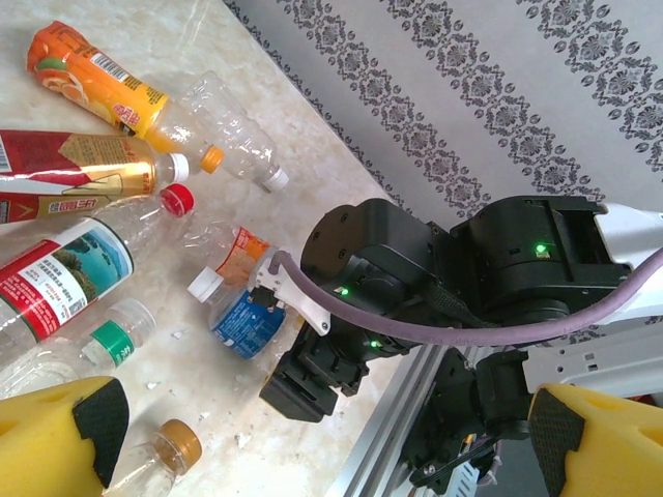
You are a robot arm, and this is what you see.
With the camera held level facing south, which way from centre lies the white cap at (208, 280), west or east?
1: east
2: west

1

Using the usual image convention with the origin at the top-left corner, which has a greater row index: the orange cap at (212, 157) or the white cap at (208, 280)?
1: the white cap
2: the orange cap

1

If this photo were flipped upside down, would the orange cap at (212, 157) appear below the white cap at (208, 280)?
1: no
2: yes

2

